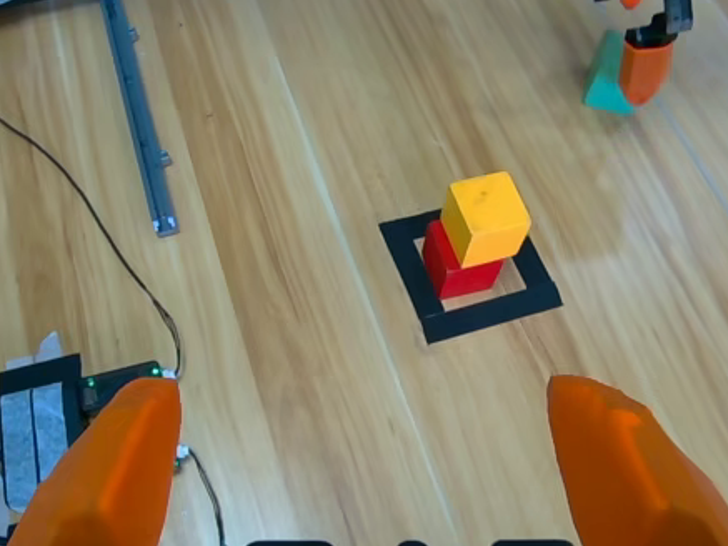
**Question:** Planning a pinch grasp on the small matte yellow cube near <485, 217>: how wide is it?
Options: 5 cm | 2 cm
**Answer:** 5 cm

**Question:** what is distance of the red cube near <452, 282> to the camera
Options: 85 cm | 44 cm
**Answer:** 44 cm

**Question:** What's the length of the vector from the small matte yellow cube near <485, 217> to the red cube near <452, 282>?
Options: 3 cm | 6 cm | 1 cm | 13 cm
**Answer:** 6 cm

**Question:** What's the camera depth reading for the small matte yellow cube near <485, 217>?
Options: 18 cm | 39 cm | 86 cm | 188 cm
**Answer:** 39 cm

